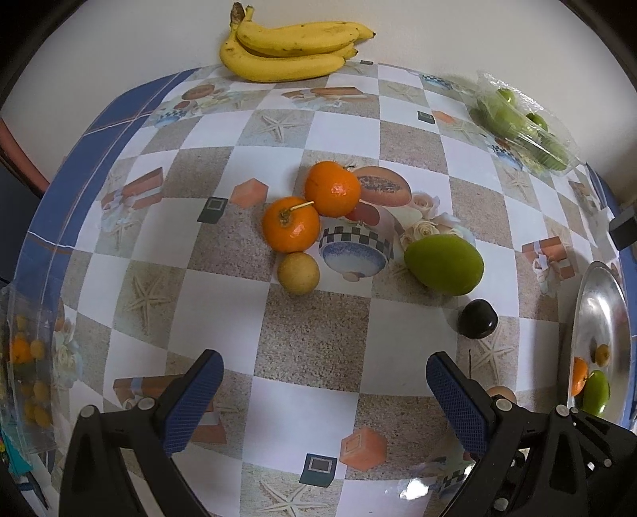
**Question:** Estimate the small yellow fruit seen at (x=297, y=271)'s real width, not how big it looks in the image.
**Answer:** ~1.0 inches

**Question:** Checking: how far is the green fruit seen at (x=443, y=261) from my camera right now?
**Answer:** ~5.3 inches

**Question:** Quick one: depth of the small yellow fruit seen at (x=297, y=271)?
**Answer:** ~5.6 inches

